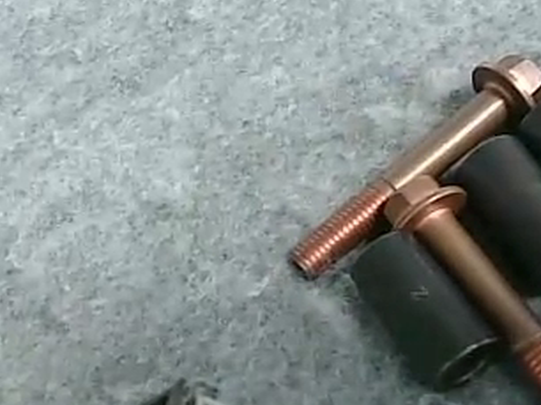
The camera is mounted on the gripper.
Relative to the camera, point [327, 361] sits at a depth of 18.6cm.
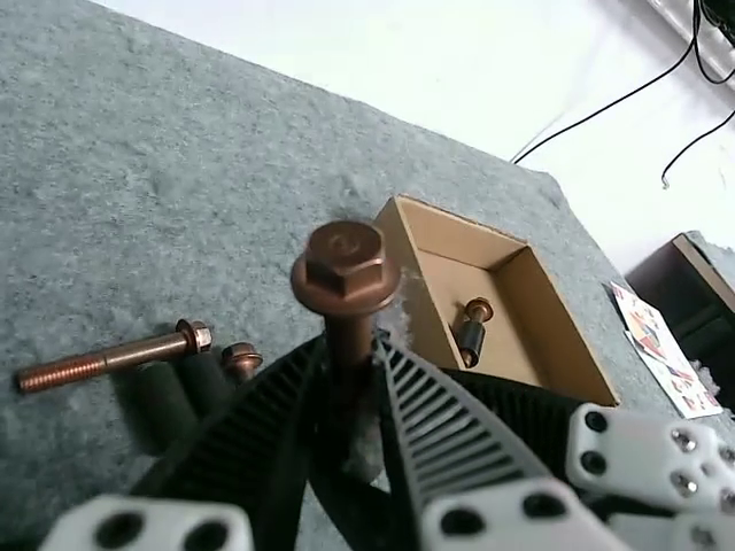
Relative to the camera, point [579, 340] sits at a depth of 40.0cm.
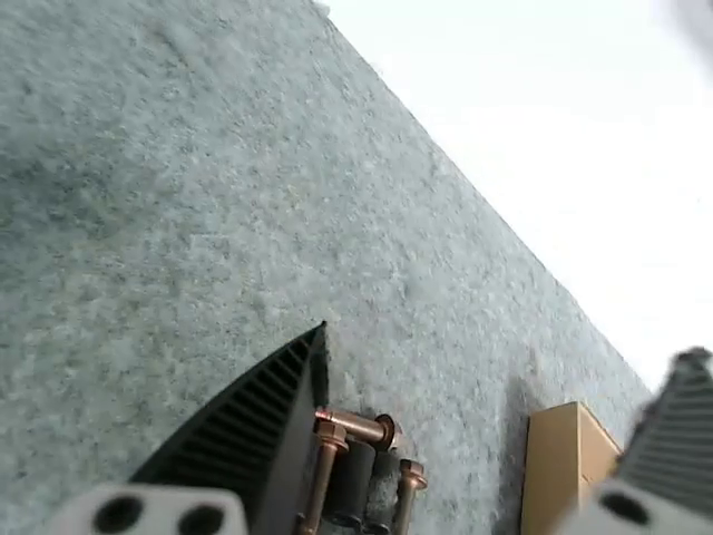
Relative to the camera, point [472, 20] sits at a depth of 40.4cm.
